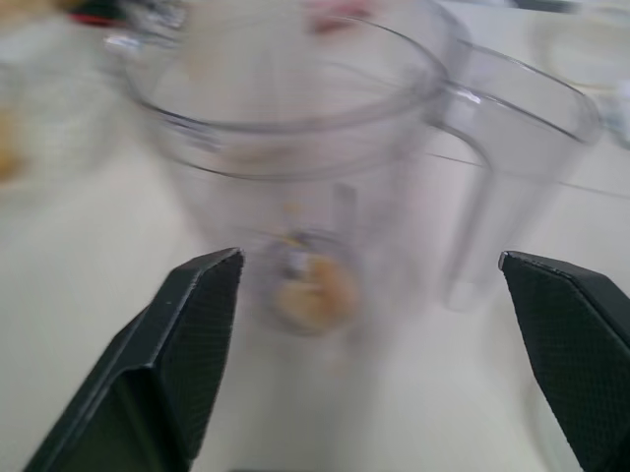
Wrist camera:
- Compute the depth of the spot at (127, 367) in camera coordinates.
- 5.5 cm
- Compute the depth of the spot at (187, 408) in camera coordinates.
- 6.4 cm
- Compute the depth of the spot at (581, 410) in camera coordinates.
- 6.8 cm
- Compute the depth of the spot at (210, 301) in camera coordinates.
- 7.6 cm
